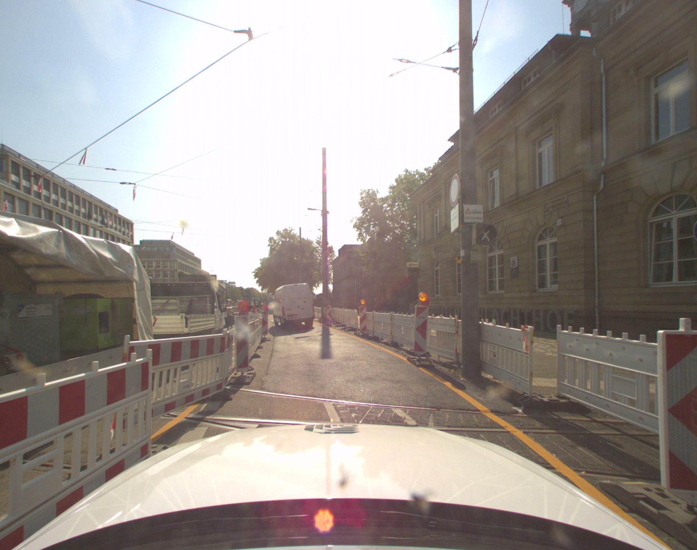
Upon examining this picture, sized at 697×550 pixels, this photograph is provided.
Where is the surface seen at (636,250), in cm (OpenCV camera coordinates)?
(925, -73, 1131)

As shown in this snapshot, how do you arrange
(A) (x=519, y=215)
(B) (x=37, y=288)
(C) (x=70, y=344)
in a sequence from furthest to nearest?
1. (A) (x=519, y=215)
2. (B) (x=37, y=288)
3. (C) (x=70, y=344)

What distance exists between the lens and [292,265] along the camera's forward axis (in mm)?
68071

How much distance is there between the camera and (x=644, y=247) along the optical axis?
11.2 m

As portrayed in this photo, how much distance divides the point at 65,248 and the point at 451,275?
2050 centimetres

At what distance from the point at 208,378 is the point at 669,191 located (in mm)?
13735

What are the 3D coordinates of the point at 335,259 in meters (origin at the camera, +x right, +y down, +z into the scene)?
(-2.58, -2.87, 63.28)

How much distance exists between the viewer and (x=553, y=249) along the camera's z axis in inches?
586

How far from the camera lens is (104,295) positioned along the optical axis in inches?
218

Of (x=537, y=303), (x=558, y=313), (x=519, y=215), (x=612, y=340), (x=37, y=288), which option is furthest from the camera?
(x=519, y=215)

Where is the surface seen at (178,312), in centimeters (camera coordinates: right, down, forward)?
(-457, 99, 846)

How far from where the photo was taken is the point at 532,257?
15.1 metres

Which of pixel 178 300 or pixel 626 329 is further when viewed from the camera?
pixel 626 329

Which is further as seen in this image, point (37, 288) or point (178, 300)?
point (178, 300)

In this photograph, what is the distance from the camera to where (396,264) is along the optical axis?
46.5 metres

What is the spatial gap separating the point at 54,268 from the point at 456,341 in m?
7.80

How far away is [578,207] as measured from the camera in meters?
12.8

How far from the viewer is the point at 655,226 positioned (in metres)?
11.3

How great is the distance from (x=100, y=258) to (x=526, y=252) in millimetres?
15764

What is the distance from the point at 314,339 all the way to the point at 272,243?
6291cm

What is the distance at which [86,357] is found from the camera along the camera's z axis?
12.9 ft

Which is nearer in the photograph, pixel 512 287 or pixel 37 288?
pixel 37 288

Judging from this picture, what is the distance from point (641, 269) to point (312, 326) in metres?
14.6
